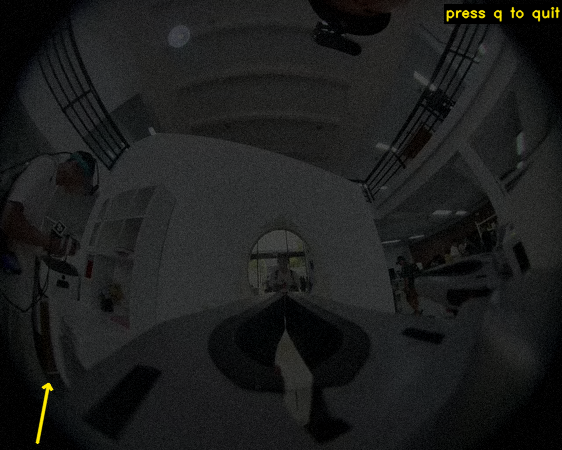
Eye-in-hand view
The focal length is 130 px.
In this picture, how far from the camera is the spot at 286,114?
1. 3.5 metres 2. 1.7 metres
1. 3.5 metres
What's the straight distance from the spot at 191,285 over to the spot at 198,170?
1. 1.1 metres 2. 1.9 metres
1. 1.1 metres
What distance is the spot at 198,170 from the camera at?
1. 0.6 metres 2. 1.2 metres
2. 1.2 metres
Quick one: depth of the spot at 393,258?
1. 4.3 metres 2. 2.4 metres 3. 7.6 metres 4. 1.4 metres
1. 4.3 metres
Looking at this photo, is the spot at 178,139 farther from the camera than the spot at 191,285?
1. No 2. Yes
2. Yes
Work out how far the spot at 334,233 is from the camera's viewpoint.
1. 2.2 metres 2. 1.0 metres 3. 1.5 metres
2. 1.0 metres
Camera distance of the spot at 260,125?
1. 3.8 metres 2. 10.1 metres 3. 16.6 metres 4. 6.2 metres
1. 3.8 metres
